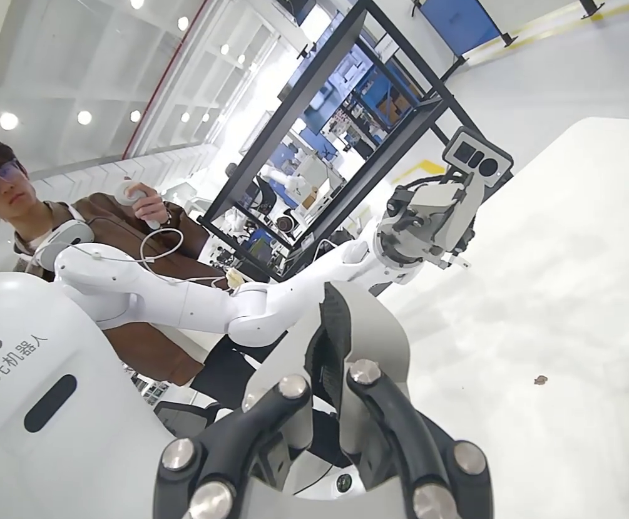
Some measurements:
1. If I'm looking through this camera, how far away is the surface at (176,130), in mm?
5278 millimetres.
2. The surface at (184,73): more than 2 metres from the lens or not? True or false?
True.
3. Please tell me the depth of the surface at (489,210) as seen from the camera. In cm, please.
58.0 centimetres.
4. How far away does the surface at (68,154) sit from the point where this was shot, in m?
3.986 metres.
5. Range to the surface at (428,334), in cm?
49.2 centimetres.
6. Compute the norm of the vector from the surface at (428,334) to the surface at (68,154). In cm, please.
502.3 centimetres.
